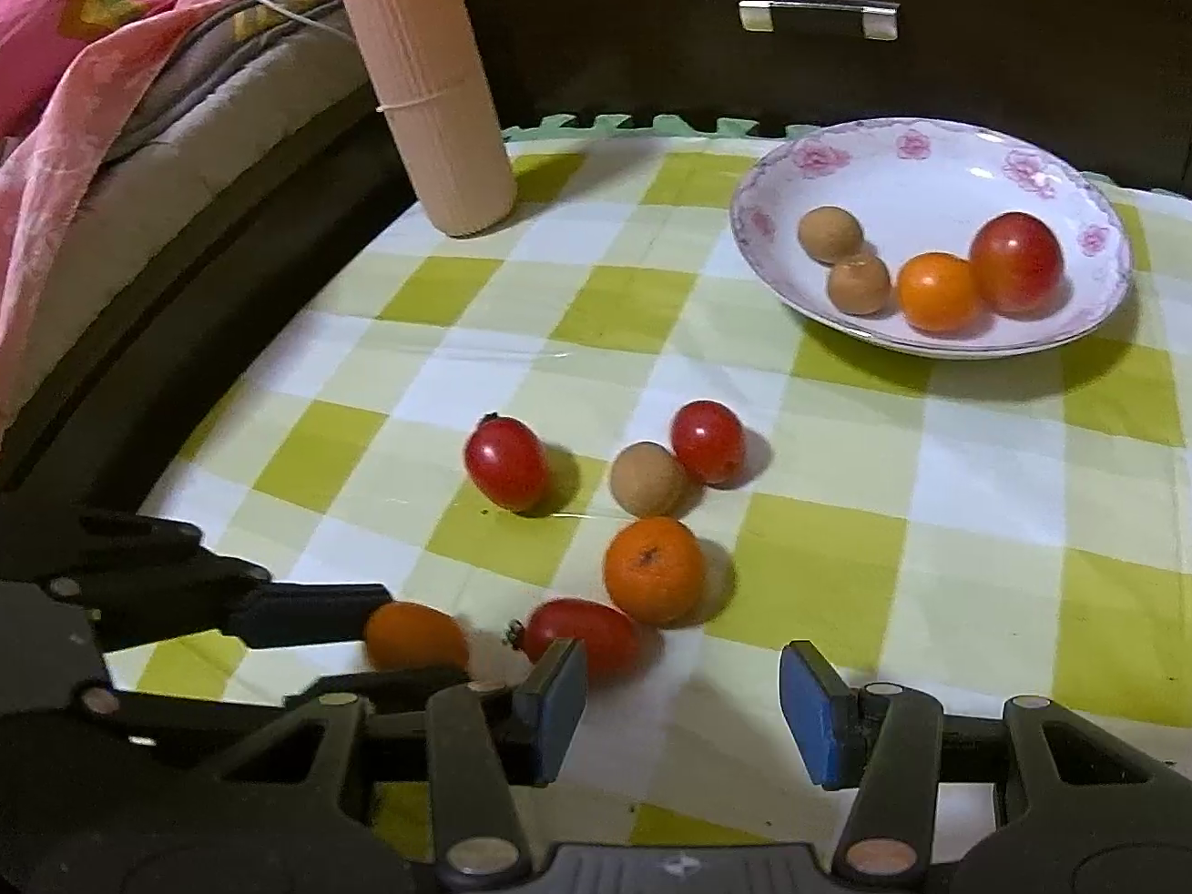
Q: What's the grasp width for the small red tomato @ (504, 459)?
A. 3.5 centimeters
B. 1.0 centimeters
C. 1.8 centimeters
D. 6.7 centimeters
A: A
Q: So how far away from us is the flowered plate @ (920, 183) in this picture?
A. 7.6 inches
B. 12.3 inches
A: B
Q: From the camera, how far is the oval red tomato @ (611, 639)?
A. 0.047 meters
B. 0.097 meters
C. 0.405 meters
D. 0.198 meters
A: D
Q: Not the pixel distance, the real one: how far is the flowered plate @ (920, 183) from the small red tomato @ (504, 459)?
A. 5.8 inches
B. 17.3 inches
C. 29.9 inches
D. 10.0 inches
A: D
